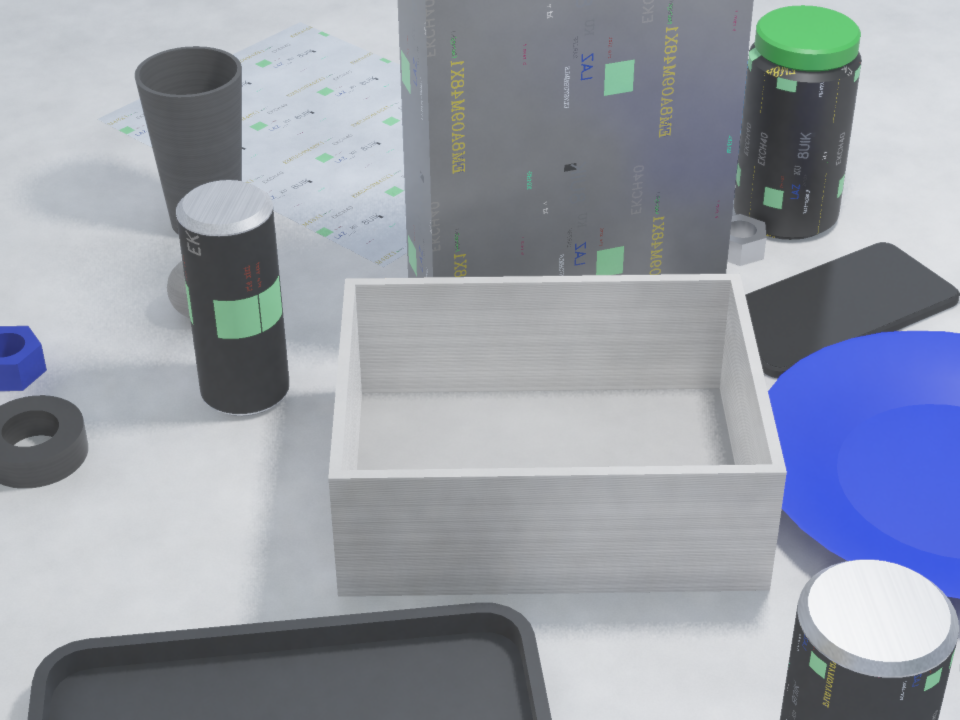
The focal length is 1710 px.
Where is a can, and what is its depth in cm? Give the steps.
Location: (234, 296)
Edge pixels: (220, 181), (251, 414)
Apparent span = √((251 − 220)² + (414 − 181)²) = 235 px
Actual span ≈ 13.9 cm
Depth = focal length × actual span / apparent span = 1710 × 13.9 / 235 = 101.1 cm
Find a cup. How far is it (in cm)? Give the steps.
Location: (192, 122)
Edge pixels: (152, 147), (241, 125)
Apparent span = √((241 − 152)² + (147 − 125)²) = 92 px
Actual span ≈ 5.9 cm
Depth = focal length × actual span / apparent span = 1710 × 5.9 / 92 = 109.7 cm
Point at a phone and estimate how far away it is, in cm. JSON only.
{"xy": [843, 303], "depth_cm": 107.1}
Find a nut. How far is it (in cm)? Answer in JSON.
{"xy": [746, 240], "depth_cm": 111.2}
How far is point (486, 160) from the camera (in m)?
0.965
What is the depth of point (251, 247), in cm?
92.8
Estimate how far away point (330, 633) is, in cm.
84.7
